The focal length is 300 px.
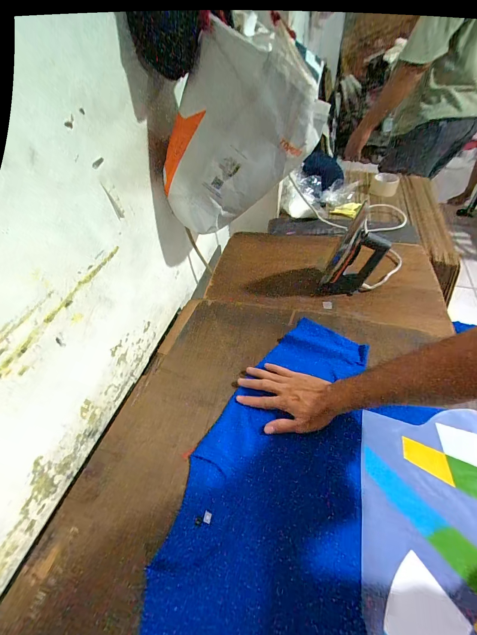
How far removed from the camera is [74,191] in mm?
394

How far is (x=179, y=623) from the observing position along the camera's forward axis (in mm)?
364

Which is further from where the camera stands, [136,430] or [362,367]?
[362,367]

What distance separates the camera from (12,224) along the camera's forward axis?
33.0 cm

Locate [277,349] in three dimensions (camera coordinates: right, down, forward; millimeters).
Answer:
(82, 69, 635)

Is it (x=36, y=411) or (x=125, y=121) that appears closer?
(x=36, y=411)

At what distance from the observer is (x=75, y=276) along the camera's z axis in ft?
1.391

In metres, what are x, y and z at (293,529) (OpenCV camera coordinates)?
(0.079, 0.306, 0.433)

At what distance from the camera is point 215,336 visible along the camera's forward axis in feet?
2.252

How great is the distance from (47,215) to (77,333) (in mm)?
172

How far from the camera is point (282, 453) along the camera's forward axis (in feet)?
1.598

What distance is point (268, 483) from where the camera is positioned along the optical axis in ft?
1.539

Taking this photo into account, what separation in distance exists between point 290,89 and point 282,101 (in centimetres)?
2.4

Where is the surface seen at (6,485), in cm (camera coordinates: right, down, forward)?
(-30.0, 21.7, 38.7)

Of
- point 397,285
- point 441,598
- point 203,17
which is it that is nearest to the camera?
point 441,598

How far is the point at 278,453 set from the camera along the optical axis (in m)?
0.488

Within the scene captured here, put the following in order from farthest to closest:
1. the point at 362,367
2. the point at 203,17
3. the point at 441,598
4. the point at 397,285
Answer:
the point at 397,285
the point at 362,367
the point at 203,17
the point at 441,598

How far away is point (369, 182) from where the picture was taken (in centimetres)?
107.1

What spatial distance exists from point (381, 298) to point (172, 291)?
1.664 feet

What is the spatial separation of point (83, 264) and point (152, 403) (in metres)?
0.282

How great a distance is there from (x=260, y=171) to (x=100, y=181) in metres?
0.270

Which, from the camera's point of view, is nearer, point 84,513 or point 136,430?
point 84,513

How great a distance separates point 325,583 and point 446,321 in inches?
21.78
